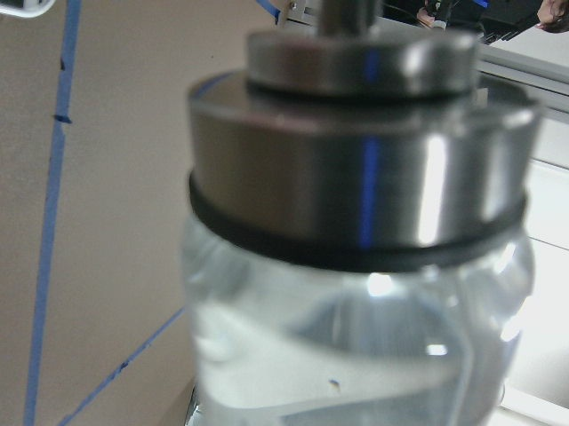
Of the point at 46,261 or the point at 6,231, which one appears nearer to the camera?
the point at 6,231

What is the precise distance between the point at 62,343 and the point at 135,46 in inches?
8.88

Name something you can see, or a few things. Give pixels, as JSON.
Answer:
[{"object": "bottle", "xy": [356, 177]}]

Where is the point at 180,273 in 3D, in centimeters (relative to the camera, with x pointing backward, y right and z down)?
(-50.3, -12.8, 7.6)

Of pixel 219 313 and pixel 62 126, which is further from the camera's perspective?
pixel 219 313

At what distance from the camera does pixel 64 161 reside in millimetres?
249

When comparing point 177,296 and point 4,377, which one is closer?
point 4,377

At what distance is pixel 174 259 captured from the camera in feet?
1.545

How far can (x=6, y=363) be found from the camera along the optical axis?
25.9 centimetres

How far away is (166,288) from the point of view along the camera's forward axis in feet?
1.561

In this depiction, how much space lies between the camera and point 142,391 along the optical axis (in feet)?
1.688

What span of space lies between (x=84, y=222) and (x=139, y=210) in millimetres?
69

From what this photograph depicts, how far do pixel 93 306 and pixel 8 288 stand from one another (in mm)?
104

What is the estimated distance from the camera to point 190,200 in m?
0.400

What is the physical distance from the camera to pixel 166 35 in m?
0.308

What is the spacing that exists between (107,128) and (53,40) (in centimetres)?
7.3

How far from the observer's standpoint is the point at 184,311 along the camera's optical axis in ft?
1.870

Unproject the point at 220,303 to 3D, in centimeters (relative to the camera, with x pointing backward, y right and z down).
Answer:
(-29.1, -4.6, 6.5)
